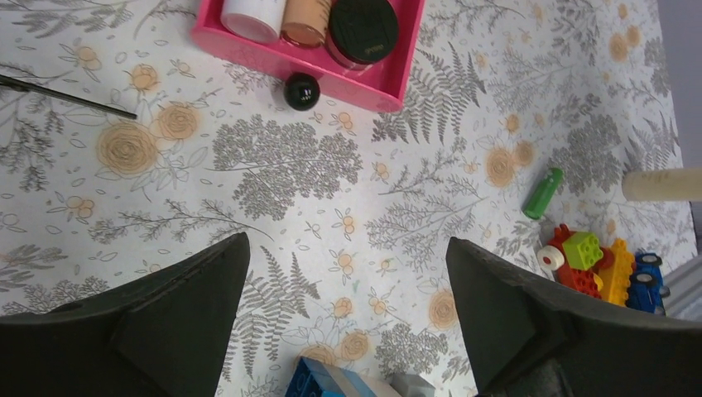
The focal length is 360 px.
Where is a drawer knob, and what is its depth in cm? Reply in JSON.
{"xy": [302, 91], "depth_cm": 28.3}
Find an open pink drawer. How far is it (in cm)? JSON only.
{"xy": [368, 88], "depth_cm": 28.8}
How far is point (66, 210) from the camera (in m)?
0.250
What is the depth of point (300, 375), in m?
0.304
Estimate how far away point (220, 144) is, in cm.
29.0
